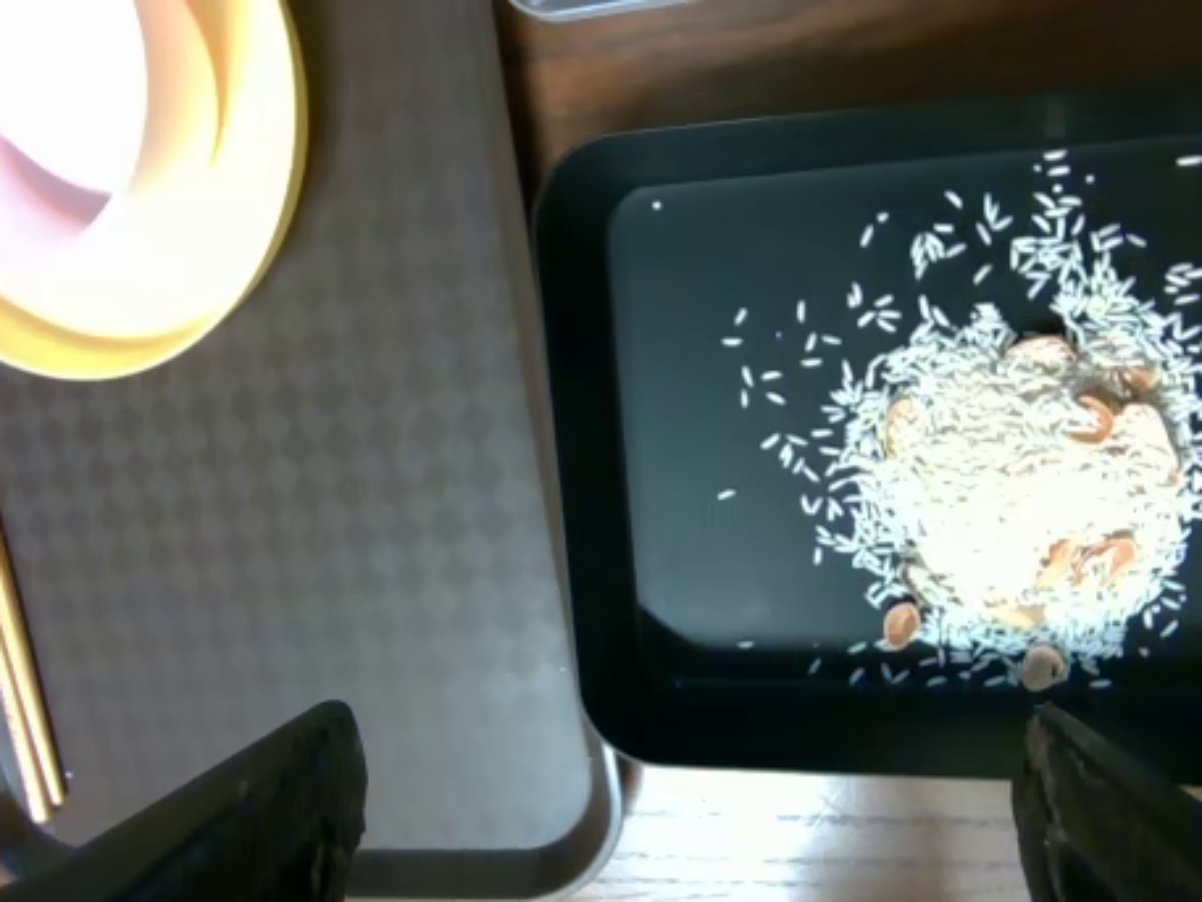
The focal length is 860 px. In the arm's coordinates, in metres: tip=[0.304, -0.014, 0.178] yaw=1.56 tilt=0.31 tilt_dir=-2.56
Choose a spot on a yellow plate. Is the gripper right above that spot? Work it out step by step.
Yellow plate: pixel (245, 211)
Where the gripper would land: (785, 479)
Error right in the picture ~ -0.184 m
Error up in the picture ~ 0.087 m
Picture right, in the arm's axes = (cos(yaw), sin(yaw)) = (cos(1.56), sin(1.56)) = (0.011, 1.000)
Picture up, in the arm's axes = (-sin(yaw), cos(yaw)) = (-1.000, 0.011)
Move = error right * picture right + error up * picture up = -0.184 * (0.011, 1.000) + 0.087 * (-1.000, 0.011) = (-0.089, -0.183) m
New position = tip + move = (0.304, -0.014) + (-0.089, -0.183) = (0.215, -0.197) m
Distance to move = sqrt((-0.089)**2 + (-0.183)**2) = 0.203 m
Lined up (within 0.02 m)? 0.203 >= 0.02, so no
